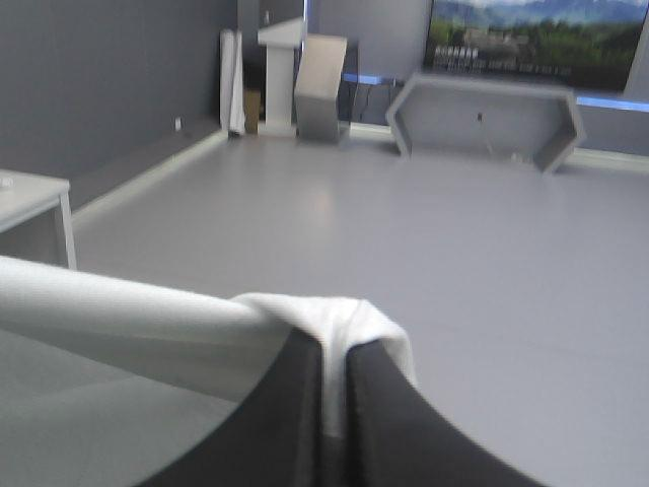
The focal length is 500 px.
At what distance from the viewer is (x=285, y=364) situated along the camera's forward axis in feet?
0.308

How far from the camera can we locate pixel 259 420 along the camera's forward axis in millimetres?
76

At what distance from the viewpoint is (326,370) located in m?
0.105

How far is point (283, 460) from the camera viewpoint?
0.065m

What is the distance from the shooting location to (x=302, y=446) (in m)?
0.069

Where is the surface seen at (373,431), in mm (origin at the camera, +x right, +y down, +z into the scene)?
(7, 31, 73)

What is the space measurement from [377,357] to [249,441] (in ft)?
0.112

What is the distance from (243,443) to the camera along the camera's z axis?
69mm

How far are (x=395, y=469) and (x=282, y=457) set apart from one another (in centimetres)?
1.5

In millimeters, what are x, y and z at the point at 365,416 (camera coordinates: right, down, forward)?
(6, 30, 77)

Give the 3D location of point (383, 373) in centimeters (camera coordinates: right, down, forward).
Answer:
(1.1, 2.8, 9.0)

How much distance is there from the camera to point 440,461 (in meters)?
0.064

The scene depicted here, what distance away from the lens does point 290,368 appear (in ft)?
0.302

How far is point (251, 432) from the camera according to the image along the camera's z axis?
73 millimetres

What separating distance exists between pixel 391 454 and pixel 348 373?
0.032 m
